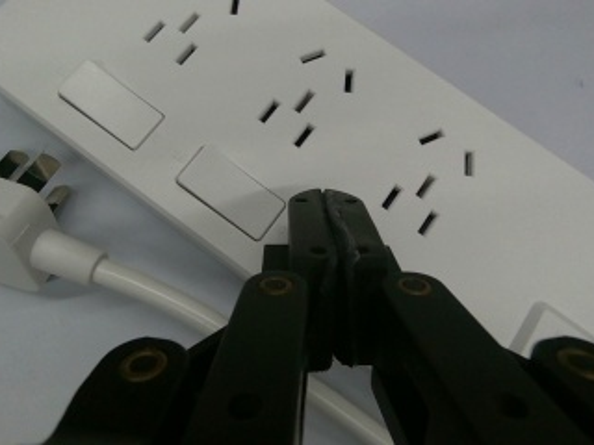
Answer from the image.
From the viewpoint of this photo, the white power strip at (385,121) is 5 inches away.
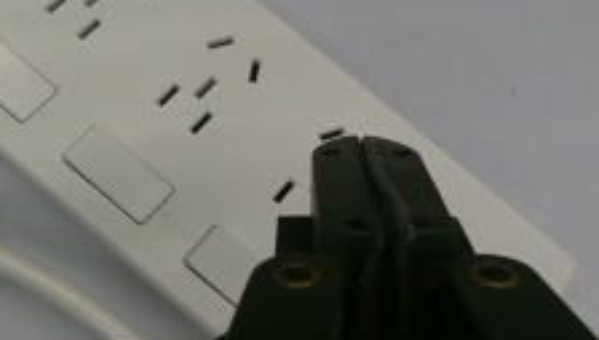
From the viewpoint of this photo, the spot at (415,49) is 9 inches away.
